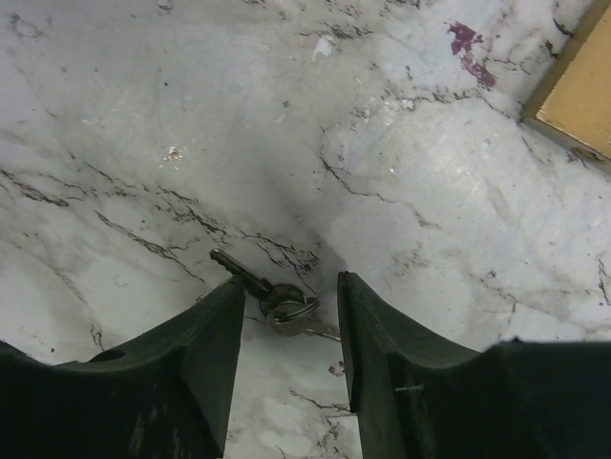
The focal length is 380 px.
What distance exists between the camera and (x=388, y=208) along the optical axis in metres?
0.14

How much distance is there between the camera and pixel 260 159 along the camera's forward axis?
0.445 feet

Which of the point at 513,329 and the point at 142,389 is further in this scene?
the point at 513,329

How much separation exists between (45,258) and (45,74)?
69mm

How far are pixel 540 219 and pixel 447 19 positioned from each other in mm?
85

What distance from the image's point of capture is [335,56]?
125 millimetres

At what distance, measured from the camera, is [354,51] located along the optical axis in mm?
125

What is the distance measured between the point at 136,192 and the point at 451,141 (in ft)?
0.39

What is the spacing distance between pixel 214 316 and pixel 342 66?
9.0 cm

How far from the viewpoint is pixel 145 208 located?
0.14 m

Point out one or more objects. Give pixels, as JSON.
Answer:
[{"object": "ring", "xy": [307, 310]}]

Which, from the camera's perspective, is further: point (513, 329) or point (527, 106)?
point (513, 329)

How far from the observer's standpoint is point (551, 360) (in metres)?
0.03

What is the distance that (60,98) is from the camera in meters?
0.13

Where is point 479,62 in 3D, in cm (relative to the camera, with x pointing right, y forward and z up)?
(5.9, 12.7, 5.8)

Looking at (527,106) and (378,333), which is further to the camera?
(527,106)

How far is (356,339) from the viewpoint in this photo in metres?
0.11

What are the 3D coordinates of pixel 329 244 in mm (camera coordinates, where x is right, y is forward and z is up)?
(8, 148, -5)
